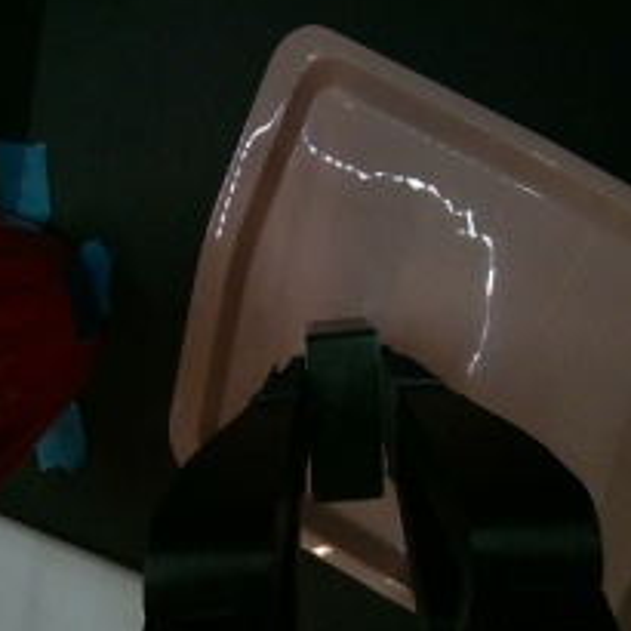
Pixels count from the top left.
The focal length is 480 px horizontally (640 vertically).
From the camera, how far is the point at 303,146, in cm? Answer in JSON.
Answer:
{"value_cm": 17.9}
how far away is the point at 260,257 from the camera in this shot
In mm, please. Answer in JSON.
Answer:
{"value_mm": 184}
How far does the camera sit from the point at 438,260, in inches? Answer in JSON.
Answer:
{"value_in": 6.9}
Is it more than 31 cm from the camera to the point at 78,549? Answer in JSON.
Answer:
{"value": false}
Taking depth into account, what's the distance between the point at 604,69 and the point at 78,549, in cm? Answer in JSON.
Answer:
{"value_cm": 24.6}
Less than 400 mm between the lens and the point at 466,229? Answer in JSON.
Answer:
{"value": true}
